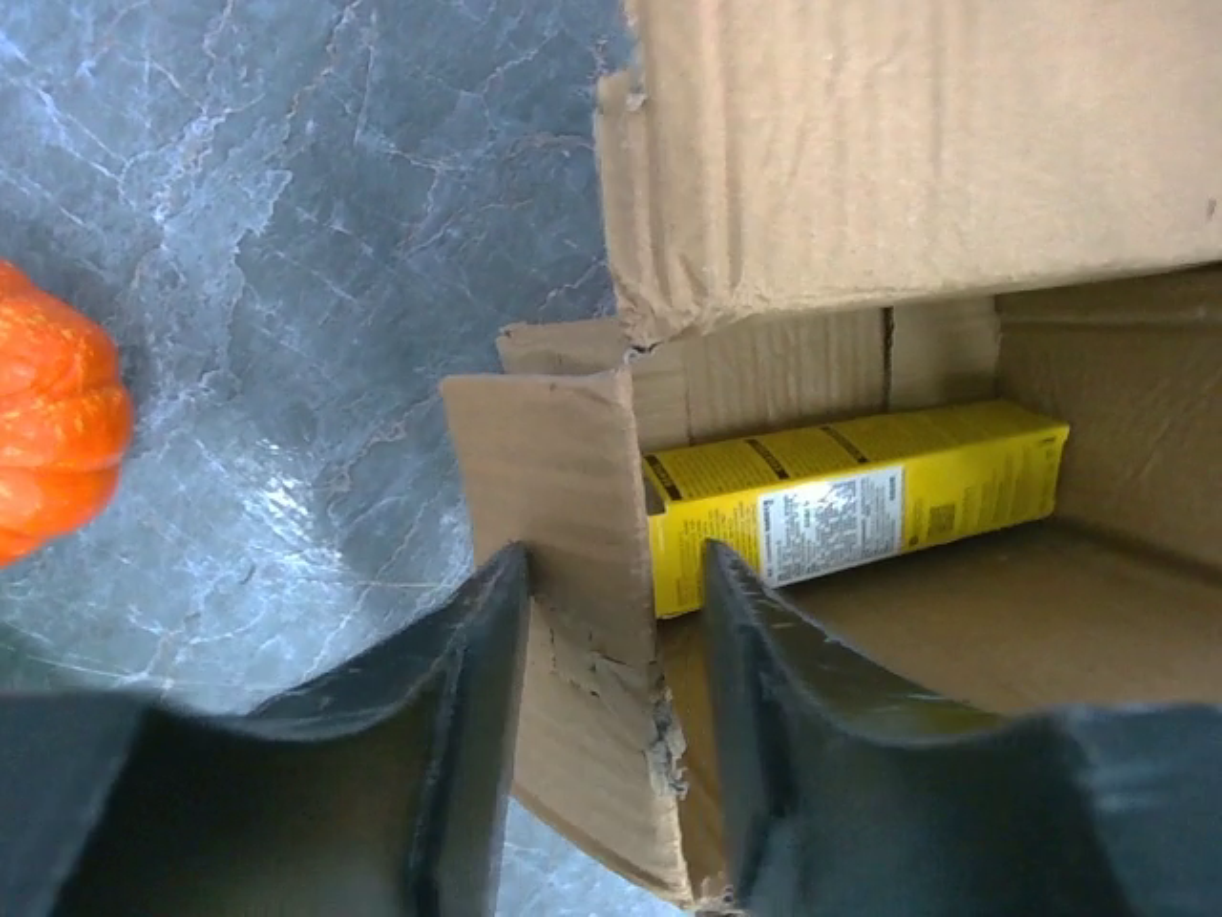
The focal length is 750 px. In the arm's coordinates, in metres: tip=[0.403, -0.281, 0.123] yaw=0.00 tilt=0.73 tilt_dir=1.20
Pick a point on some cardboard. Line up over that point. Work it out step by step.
Cardboard: pixel (837, 153)
Spot straight below the gripper: (611, 558)
Gap right in the image: about 0.030 m
Gap up in the image: about 0.073 m
Image right, in the arm's axes = (cos(yaw), sin(yaw)) = (cos(0.00), sin(0.00)) = (1.000, 0.000)
Image up, in the arm's axes = (-sin(yaw), cos(yaw)) = (0.000, 1.000)
Move = gap right * image right + gap up * image up = 0.030 * (1.000, 0.000) + 0.073 * (0.000, 1.000) = (0.030, 0.073) m
Target = tip + move = (0.403, -0.281) + (0.030, 0.073) = (0.433, -0.208) m
Distance to move = sqrt(0.030^2 + 0.073^2) = 0.079 m
Lined up before the move (within 0.02 m)? 0.079 >= 0.02, so no
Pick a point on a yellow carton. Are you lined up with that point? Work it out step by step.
Yellow carton: pixel (812, 501)
Spot straight below the gripper: (611, 558)
Gap right in the image: about 0.091 m
Gap up in the image: about -0.013 m, after correcting for the viewing angle (in raw pixels, the point is above the landing spot)
Image right, in the arm's axes = (cos(yaw), sin(yaw)) = (cos(0.00), sin(0.00)) = (1.000, 0.000)
Image up, in the arm's axes = (-sin(yaw), cos(yaw)) = (0.000, 1.000)
Move = gap right * image right + gap up * image up = 0.091 * (1.000, 0.000) + (-0.013) * (0.000, 1.000) = (0.091, -0.013) m
Target = tip + move = (0.403, -0.281) + (0.091, -0.013) = (0.494, -0.294) m
Distance to move = sqrt(0.091^2 + (-0.013)^2) = 0.092 m
Lined up (within 0.02 m)? 0.092 >= 0.02, so no
